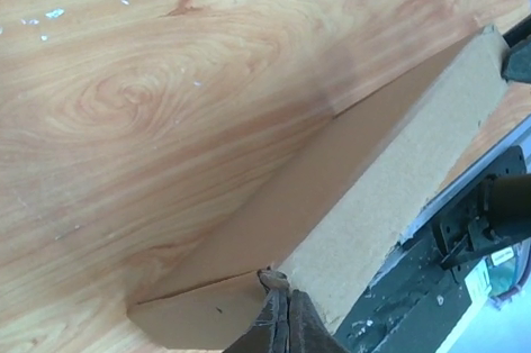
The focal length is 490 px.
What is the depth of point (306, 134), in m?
0.335
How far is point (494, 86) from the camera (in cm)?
23.9
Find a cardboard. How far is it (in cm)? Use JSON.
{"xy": [323, 218], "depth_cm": 15.9}
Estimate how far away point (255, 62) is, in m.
0.307
